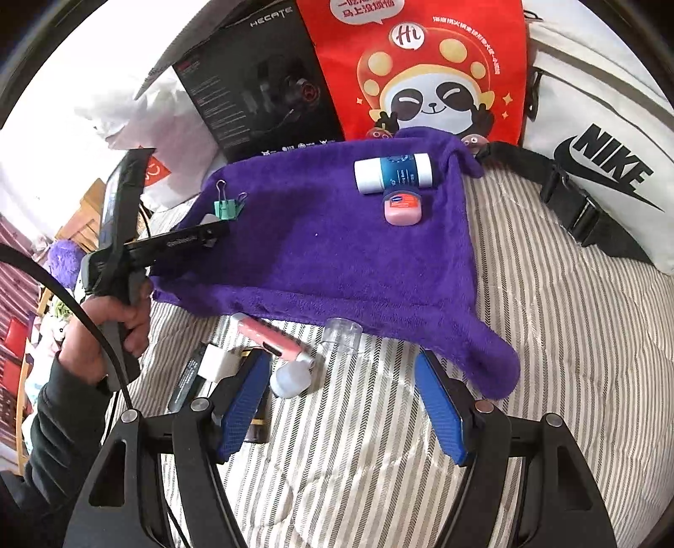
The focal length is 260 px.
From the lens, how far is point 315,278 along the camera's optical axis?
22.4cm

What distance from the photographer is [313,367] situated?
0.610ft

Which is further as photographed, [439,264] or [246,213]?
[246,213]

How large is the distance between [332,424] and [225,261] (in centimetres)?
20.7

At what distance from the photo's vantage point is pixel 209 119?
301 mm

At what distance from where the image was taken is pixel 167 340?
0.803 ft

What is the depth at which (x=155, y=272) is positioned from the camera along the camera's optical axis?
0.837 feet

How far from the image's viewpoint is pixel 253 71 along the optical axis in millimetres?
231

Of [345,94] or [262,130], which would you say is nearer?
[345,94]

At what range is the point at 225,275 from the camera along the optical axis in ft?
0.851

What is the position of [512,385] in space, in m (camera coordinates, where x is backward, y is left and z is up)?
(-0.129, -0.107, -0.063)

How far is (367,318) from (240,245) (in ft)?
0.612

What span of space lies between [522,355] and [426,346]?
7.5 centimetres

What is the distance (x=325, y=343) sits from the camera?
196 mm

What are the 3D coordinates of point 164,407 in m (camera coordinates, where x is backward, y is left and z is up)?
(-0.201, 0.185, -0.127)

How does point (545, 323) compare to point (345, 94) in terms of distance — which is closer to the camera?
point (545, 323)

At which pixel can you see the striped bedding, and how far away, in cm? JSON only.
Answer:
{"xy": [527, 337], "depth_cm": 15.3}

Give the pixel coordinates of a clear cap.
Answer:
(342, 333)

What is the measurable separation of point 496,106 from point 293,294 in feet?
0.959
